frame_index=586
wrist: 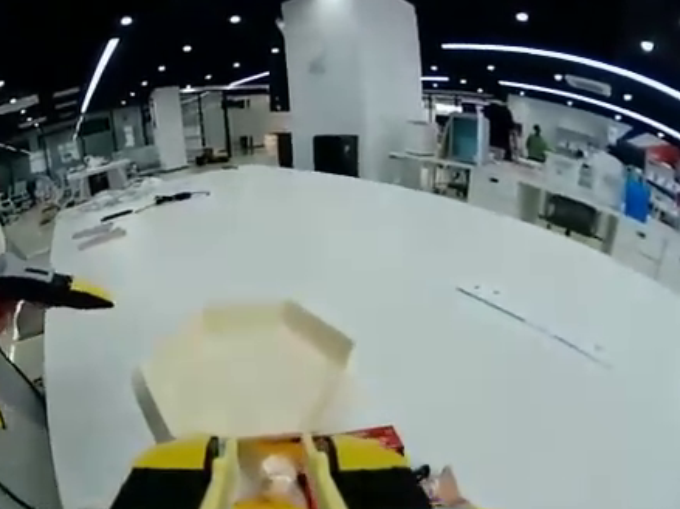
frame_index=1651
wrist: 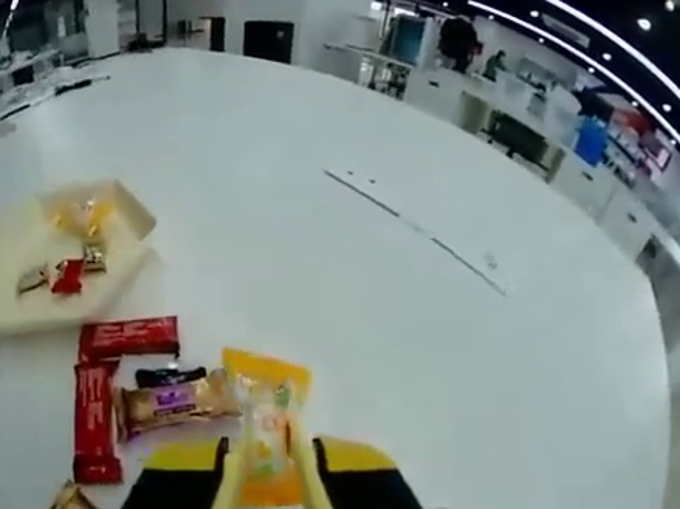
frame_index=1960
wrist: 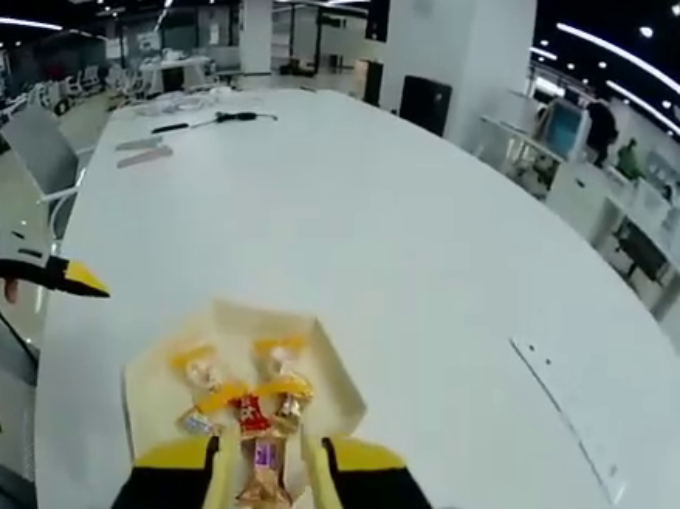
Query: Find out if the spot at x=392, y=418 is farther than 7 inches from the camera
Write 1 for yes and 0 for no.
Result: 1
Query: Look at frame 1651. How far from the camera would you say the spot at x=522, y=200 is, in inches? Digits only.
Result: 23.4
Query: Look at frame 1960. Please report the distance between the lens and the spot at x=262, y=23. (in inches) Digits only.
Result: 180.1
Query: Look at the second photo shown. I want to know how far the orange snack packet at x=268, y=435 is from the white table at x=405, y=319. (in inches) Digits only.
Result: 7.9
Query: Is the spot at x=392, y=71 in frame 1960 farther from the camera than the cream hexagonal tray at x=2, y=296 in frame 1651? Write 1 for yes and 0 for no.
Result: 1
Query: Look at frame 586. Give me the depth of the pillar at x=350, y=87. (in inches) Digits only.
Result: 108.3
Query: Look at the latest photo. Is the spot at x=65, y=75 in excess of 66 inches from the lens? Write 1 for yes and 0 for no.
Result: 1
